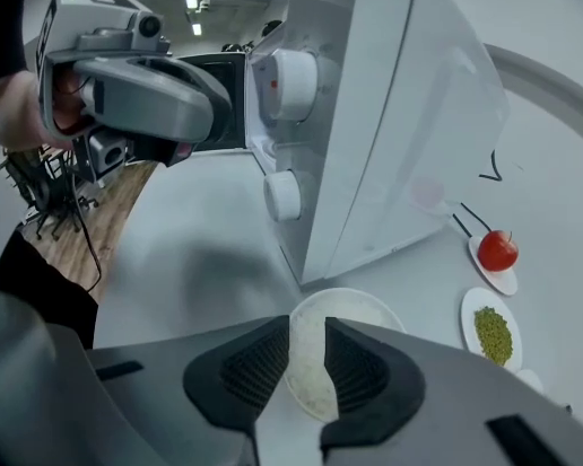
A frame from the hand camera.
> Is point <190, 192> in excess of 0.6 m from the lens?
No.
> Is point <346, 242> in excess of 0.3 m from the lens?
No.
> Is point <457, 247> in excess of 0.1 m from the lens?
Yes.
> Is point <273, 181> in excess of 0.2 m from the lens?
No.
